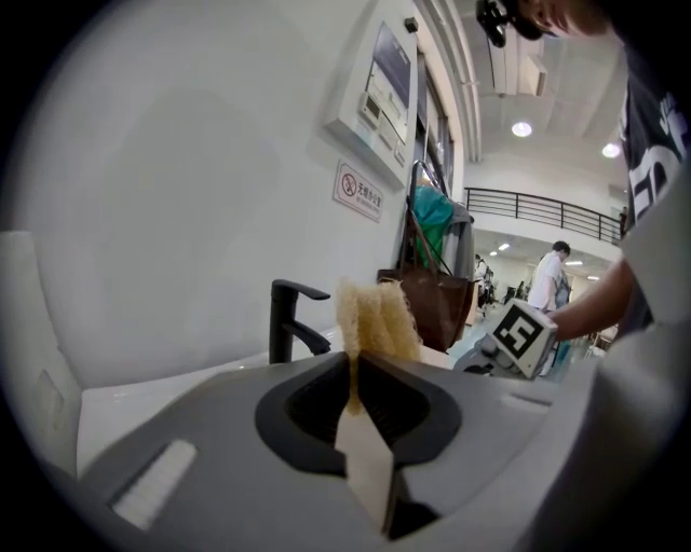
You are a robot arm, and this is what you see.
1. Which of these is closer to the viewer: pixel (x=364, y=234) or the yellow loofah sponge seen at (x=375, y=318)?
yellow loofah sponge seen at (x=375, y=318)
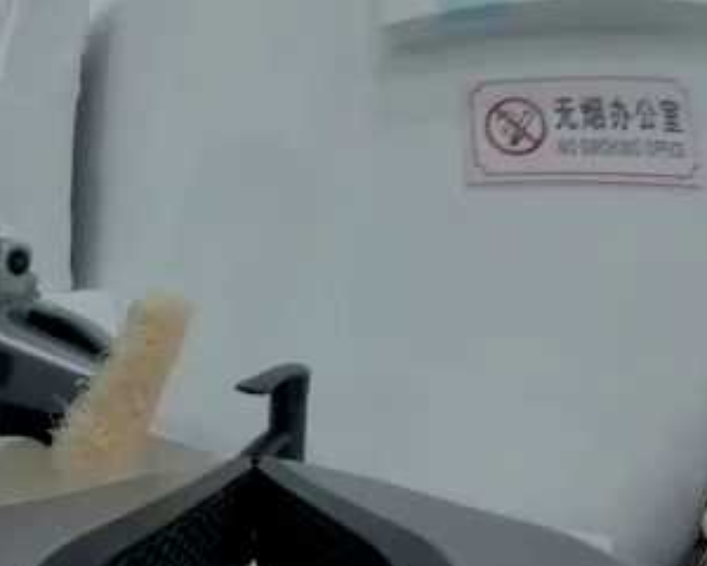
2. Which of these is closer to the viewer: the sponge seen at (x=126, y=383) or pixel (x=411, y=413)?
sponge seen at (x=126, y=383)
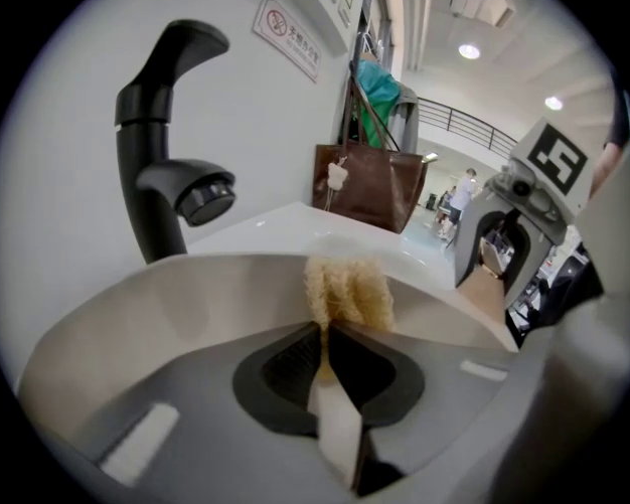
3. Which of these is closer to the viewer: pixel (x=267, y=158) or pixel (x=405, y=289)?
pixel (x=405, y=289)
